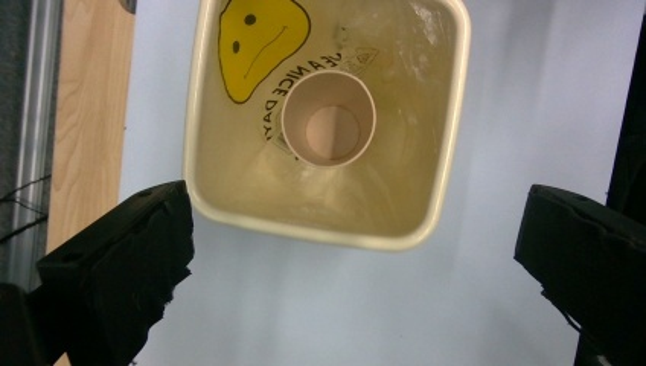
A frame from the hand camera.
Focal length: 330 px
- Could you figure out which of the spot at pixel (398,276) and the spot at pixel (428,170) is farther away?
- the spot at pixel (398,276)
- Depth check: is the spot at pixel (217,78) in front of the spot at pixel (342,327) from the camera's point of view? True or false?
- true
- How much farther from the viewer is the spot at pixel (282,346) than the spot at pixel (273,160) in mm?
- approx. 50mm
- Quick one: depth of the spot at pixel (459,182) in mm?
- approx. 333mm
